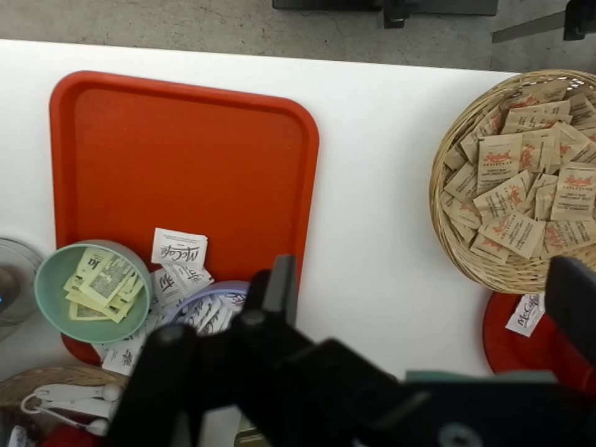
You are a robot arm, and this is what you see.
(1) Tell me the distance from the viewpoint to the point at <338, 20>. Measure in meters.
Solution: ~1.303 meters
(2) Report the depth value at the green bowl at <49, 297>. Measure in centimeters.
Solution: ~52.9 centimeters
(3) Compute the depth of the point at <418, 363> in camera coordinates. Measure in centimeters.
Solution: ~58.6 centimeters
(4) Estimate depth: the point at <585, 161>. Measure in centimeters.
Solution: ~45.6 centimeters
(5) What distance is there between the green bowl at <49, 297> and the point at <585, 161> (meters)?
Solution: ~0.598 meters
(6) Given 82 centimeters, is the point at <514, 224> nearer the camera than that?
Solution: Yes
